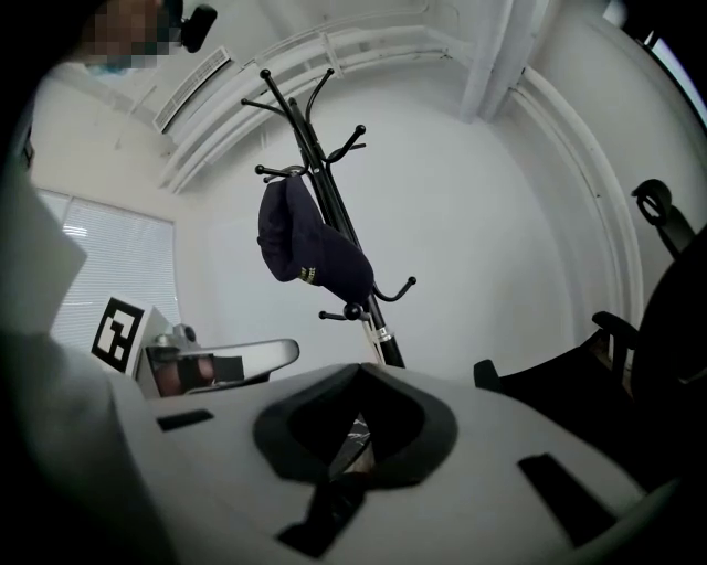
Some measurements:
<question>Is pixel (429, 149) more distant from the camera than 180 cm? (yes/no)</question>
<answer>no</answer>
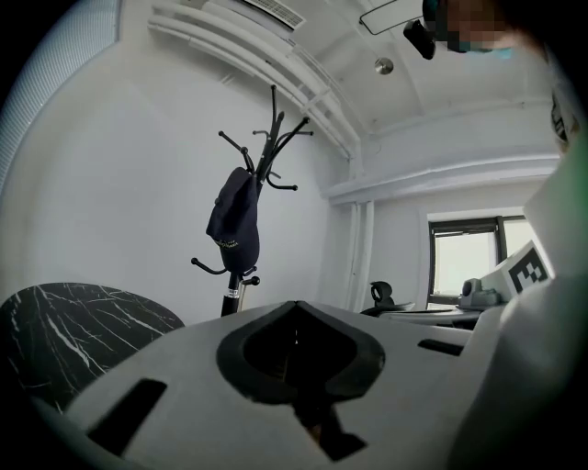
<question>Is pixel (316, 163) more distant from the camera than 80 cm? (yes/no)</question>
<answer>yes</answer>
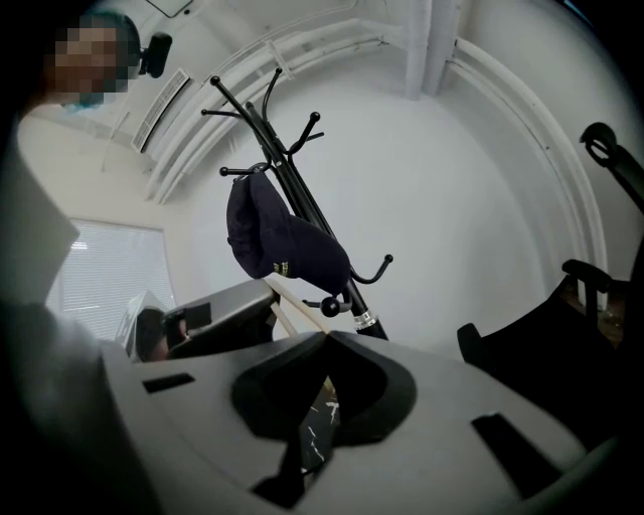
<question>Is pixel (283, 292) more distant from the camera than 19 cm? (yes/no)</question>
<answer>no</answer>
